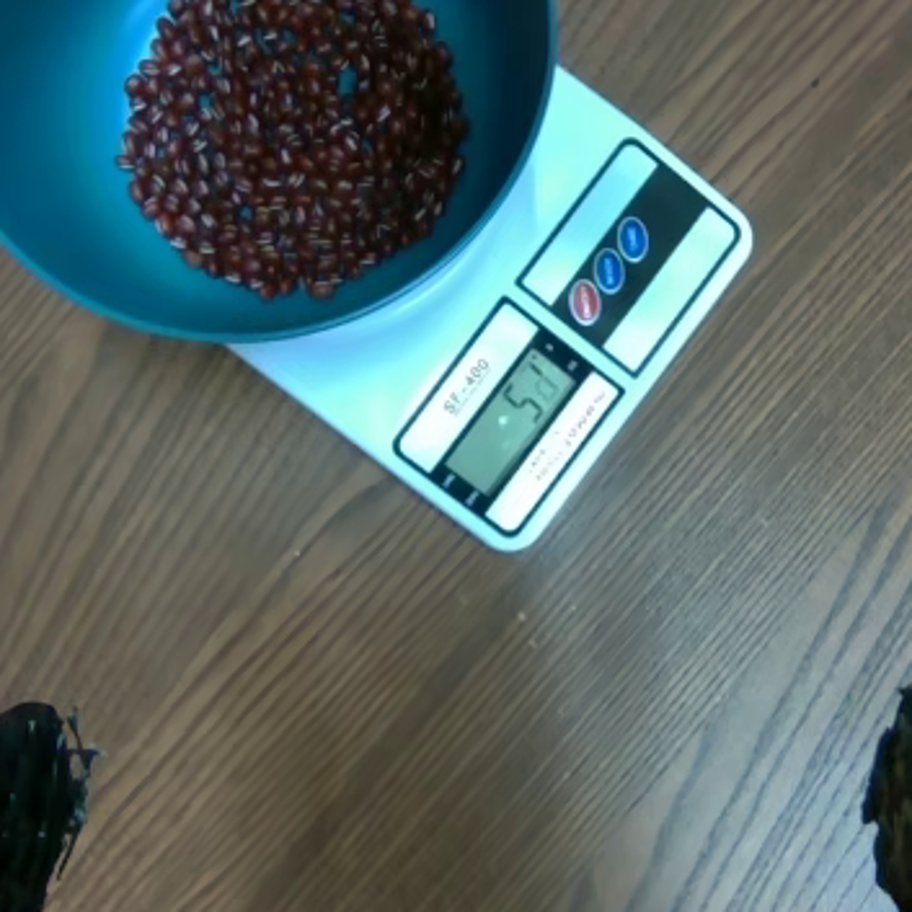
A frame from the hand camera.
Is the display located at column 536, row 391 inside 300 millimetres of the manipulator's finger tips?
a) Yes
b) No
a
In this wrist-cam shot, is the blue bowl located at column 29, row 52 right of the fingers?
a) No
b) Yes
a
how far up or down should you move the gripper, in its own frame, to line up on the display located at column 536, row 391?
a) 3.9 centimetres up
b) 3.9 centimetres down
b
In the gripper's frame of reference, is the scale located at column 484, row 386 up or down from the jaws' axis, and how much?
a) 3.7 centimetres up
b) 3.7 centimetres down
b
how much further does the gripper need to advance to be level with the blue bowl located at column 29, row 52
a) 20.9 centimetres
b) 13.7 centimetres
a
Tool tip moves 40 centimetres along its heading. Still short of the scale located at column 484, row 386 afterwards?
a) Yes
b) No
b
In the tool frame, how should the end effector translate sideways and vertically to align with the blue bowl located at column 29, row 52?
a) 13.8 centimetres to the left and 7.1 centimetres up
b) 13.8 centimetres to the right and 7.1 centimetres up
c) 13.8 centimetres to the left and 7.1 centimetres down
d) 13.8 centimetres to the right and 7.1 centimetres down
a
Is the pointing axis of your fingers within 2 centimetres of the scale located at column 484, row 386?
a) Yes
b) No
b
